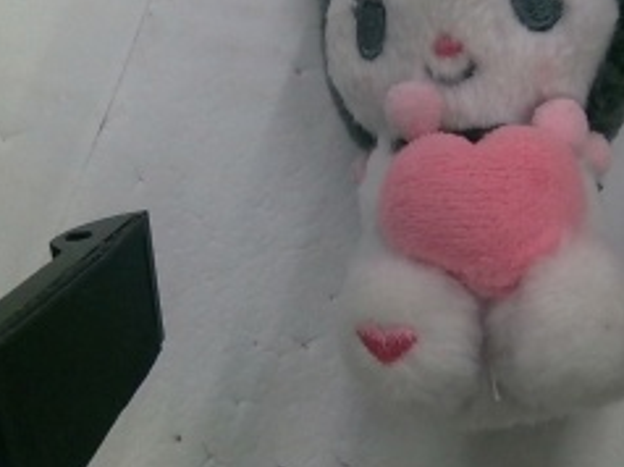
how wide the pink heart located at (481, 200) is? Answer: 26 mm
